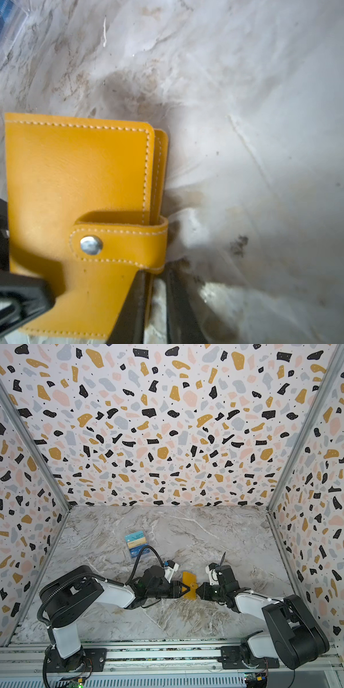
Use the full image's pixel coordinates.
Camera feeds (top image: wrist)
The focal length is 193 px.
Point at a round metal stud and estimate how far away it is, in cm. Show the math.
Location: (90, 245)
Edge pixels: (80, 245), (102, 245)
Size in pixels = 102 - 80 = 22 px
Physical size ≈ 1.0 cm
Depth = focal length × physical size / size in pixels = 193 × 1.0 / 22 = 8.8 cm
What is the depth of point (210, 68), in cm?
8.6
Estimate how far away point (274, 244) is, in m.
0.071
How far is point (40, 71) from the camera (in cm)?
18.7
